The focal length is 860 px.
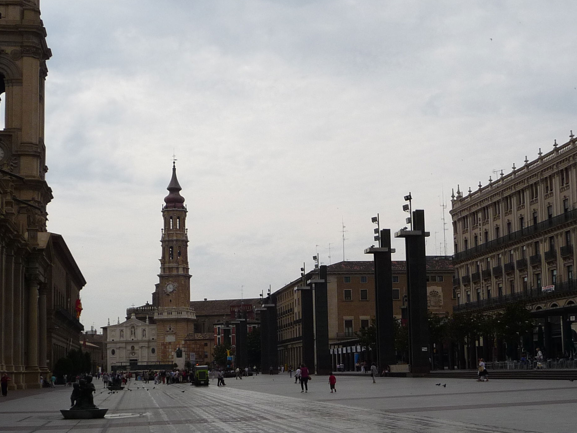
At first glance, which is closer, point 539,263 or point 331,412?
point 331,412

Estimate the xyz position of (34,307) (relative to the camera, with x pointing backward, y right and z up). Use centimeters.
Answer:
(-6150, -1810, -656)

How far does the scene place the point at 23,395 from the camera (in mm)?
44979

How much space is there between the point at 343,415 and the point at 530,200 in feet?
179

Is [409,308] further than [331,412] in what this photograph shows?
Yes

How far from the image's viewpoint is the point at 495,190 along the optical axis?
78.5 meters

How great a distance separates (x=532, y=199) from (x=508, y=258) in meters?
6.24

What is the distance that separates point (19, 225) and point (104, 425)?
3743cm

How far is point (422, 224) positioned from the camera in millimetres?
57102

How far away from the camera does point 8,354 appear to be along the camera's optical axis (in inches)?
1998

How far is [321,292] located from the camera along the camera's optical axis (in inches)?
3022

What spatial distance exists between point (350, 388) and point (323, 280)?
3513 centimetres

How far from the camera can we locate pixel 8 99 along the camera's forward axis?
64505mm

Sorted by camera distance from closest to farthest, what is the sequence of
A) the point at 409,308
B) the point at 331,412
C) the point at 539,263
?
1. the point at 331,412
2. the point at 409,308
3. the point at 539,263

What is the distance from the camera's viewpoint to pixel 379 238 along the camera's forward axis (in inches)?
2516

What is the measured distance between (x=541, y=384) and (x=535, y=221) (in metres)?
36.2

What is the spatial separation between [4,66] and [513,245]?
43728mm

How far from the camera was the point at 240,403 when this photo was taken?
3133 cm

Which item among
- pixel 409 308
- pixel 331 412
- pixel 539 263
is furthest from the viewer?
pixel 539 263

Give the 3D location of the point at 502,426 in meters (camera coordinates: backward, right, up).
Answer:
(-15.50, 3.97, -3.90)

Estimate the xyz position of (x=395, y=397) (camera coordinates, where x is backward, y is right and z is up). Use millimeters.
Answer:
(-29826, 3793, -6431)

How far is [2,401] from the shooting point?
3590 cm
